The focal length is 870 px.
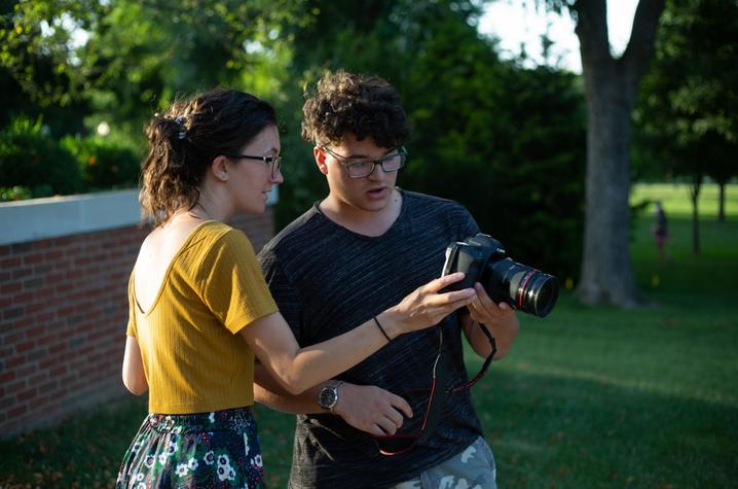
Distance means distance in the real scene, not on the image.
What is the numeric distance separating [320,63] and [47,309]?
13209mm

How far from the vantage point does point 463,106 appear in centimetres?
2064

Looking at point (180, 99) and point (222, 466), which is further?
point (180, 99)

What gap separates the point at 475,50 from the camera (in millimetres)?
21391

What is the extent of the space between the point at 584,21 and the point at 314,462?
1256 centimetres

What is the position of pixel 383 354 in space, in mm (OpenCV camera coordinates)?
(45, 333, 2625)

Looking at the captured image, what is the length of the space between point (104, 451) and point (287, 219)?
12.3 meters

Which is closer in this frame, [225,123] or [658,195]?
[225,123]

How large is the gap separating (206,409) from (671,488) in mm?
3945

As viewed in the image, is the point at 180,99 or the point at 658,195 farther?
the point at 658,195

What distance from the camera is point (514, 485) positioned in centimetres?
540

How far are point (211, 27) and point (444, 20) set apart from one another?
45.5 ft

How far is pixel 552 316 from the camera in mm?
13711

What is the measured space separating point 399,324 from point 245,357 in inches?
16.6

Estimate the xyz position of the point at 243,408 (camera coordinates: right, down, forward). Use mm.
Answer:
(-329, 428, 2271)

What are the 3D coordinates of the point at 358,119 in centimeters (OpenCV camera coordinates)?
(-3, -38, 263)

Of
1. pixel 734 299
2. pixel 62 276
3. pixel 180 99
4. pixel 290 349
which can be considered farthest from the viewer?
pixel 734 299

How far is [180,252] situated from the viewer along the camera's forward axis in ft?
7.05

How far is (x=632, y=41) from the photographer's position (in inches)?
554

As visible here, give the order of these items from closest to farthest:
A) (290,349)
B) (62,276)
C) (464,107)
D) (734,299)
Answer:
(290,349) < (62,276) < (734,299) < (464,107)

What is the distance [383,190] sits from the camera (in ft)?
8.71

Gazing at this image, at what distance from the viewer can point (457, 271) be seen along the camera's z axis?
2242 mm

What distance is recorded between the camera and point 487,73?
20.6 m
